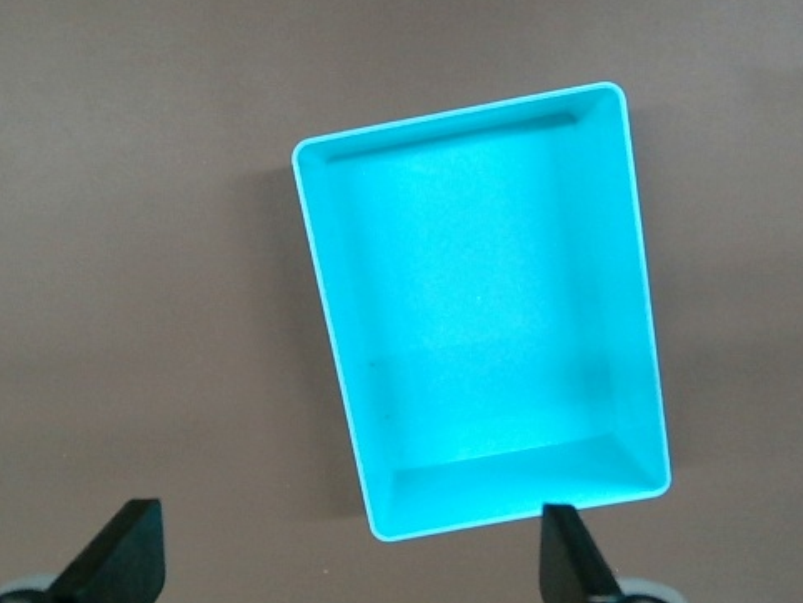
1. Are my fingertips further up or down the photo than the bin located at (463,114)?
Down.
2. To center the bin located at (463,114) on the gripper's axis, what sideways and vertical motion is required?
5.9 cm right, then 14.5 cm up.
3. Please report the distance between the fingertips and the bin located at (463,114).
35.0 cm.
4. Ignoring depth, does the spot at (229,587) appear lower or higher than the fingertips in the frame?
Lower.
